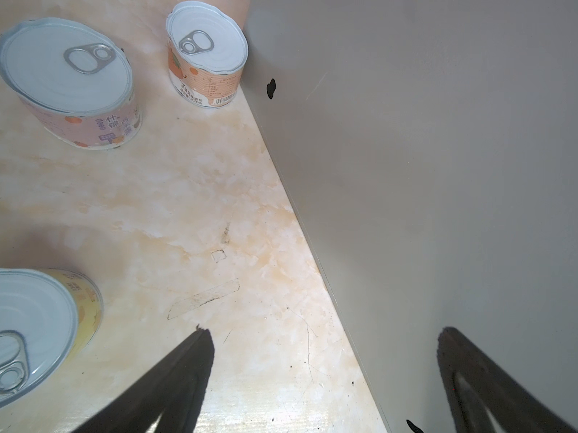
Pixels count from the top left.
alignment offset from the tool axis to the pink can at pixel (x=70, y=82): Left 0.187 m, up 0.084 m.
tool-frame planar TCP move to the peach can at pixel (x=206, y=56): Left 0.112 m, up 0.104 m.
depth of the pink can at pixel (x=70, y=82): 0.181 m.
the peach can at pixel (x=206, y=56) forward distance from tips along the approach axis: 0.216 m.
